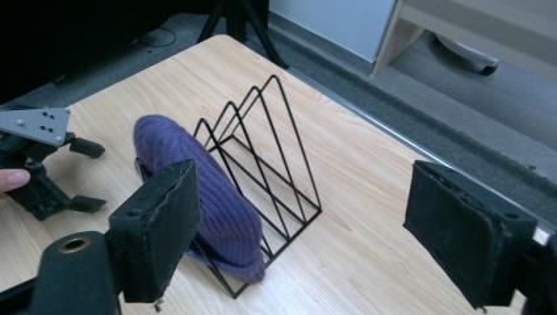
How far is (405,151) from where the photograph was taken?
0.465 m

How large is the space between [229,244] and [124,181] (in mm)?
226

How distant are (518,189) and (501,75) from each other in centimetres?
75.2

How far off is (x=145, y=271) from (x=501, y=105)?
1780 mm

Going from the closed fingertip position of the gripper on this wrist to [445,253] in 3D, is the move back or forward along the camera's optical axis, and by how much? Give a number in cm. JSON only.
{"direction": "back", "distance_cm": 3.3}

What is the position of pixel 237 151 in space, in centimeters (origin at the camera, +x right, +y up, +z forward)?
(-6.4, 0.9, 45.2)

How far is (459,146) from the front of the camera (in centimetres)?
125.0

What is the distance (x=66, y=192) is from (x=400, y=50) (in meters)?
1.668

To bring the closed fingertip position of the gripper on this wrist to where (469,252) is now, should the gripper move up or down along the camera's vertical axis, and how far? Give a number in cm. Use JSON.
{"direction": "down", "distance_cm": 1.7}

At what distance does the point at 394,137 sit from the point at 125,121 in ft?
3.614

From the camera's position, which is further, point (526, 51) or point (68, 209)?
point (526, 51)

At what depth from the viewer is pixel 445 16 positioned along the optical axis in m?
1.143

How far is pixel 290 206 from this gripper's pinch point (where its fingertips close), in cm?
29.3

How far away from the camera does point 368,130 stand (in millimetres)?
489

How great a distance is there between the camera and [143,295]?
0.069 meters

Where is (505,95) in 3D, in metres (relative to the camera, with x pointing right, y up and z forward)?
(1.163, 0.318, 1.450)

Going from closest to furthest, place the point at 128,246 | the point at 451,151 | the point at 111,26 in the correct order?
the point at 128,246 < the point at 451,151 < the point at 111,26

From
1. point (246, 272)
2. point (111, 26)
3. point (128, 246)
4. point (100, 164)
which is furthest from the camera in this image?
point (111, 26)

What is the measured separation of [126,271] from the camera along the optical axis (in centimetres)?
6.6

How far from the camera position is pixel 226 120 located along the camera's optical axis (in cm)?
49.2

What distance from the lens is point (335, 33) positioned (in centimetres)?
152.5

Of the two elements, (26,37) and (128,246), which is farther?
(26,37)

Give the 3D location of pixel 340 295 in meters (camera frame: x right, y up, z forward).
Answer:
(0.074, -0.163, 0.333)

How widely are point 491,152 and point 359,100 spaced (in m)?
0.617

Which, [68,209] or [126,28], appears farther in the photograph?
[126,28]

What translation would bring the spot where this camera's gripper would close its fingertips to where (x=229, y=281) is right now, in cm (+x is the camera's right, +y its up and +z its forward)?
(-6.7, -14.1, 22.5)

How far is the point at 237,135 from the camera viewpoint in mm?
470
